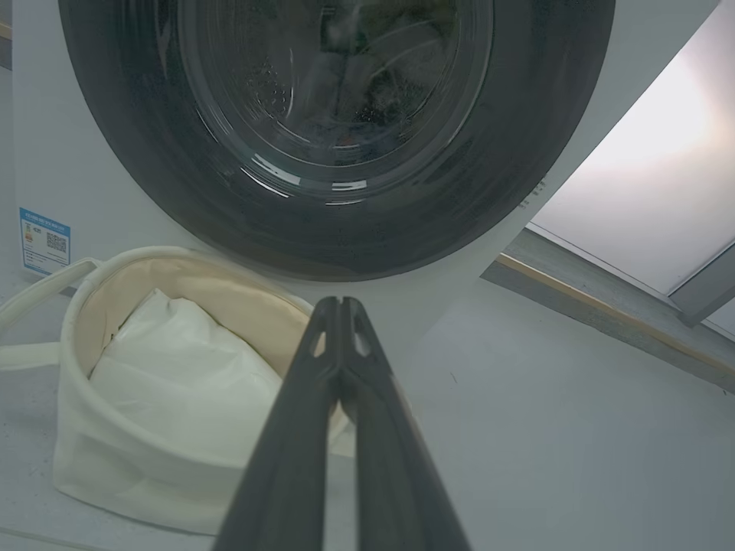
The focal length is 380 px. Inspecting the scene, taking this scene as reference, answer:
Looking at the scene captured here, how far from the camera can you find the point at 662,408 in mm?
1302

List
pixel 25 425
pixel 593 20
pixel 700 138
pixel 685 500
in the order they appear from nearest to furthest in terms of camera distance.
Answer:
1. pixel 593 20
2. pixel 25 425
3. pixel 685 500
4. pixel 700 138

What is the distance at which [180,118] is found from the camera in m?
0.388

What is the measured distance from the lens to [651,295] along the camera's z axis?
5.898 feet

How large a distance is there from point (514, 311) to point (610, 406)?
0.384 meters

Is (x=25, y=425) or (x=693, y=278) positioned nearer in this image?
(x=25, y=425)

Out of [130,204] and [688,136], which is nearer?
[130,204]

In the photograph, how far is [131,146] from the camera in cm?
38.2

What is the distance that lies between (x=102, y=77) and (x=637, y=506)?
1.270 meters

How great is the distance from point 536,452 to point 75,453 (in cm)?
86.4

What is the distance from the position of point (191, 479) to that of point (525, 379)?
0.929 m

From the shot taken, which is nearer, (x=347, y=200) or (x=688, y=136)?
(x=347, y=200)

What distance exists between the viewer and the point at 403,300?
0.570 metres

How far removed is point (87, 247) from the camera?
508mm

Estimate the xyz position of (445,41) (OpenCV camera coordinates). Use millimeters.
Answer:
(77, -231, 365)

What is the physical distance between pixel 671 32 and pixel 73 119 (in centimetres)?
62.5

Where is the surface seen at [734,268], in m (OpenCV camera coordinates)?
(1.590, -0.031, 1.638)

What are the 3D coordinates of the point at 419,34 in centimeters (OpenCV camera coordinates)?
(5.1, -24.1, 36.8)

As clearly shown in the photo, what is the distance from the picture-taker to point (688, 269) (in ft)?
5.732

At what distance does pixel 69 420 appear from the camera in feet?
1.019

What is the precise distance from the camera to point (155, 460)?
31.3cm

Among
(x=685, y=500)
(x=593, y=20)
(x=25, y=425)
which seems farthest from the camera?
(x=685, y=500)

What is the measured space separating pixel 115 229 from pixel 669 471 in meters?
1.440
